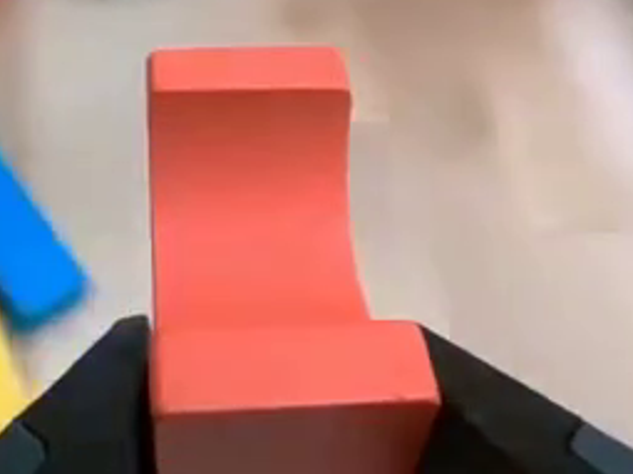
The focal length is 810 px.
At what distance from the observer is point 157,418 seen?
0.260ft

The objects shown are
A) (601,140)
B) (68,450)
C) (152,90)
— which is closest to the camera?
(68,450)

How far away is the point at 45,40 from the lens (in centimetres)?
29.1

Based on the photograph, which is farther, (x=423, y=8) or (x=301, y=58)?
(x=423, y=8)

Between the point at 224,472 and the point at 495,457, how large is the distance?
1.19 inches

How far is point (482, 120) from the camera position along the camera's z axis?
1.130 ft

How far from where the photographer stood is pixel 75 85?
28.7 cm

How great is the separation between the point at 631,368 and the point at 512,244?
60 millimetres

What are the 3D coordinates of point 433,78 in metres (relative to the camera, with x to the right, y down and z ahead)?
(0.047, -0.067, 0.346)

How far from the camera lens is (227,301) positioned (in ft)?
0.339

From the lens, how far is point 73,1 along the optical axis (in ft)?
0.997

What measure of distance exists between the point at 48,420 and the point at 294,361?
1.01 inches

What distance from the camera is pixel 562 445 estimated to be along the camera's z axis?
0.075 meters

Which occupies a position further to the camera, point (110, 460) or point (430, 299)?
point (430, 299)

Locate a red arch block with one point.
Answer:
[256, 237]

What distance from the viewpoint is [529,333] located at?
303mm

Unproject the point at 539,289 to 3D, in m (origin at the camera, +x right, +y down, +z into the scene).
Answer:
(0.081, 0.019, 0.314)
